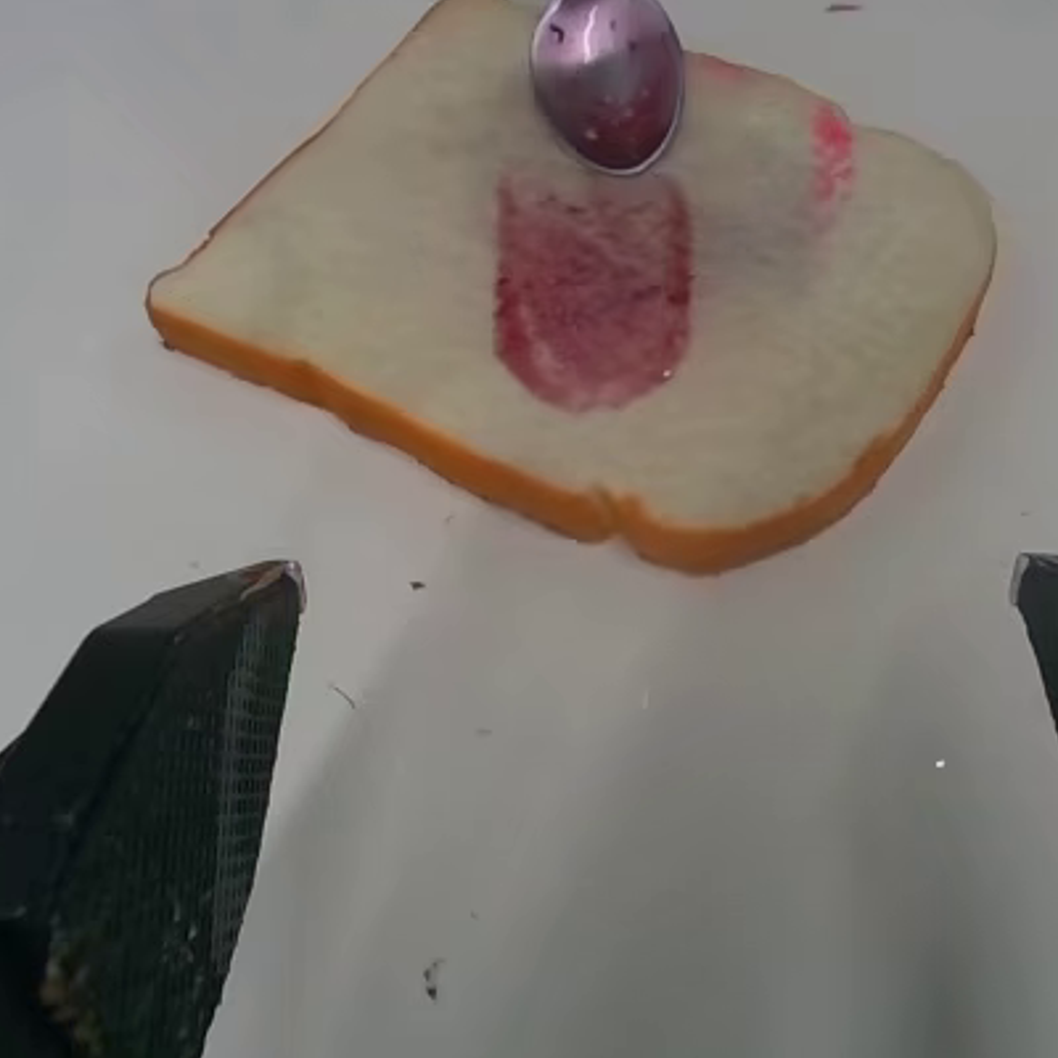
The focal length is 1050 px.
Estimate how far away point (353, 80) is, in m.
0.238
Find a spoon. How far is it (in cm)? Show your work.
Location: (604, 48)
Edge pixels: (541, 20), (665, 15)
Size in pixels = √((665 - 541)² + (20 - 15)²) = 124 px
Actual size ≈ 2.2 cm
Depth = focal length · actual size / size in pixels = 1050 · 2.2 / 124 = 18.6 cm
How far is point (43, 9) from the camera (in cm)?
26.9
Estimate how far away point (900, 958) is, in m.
0.130
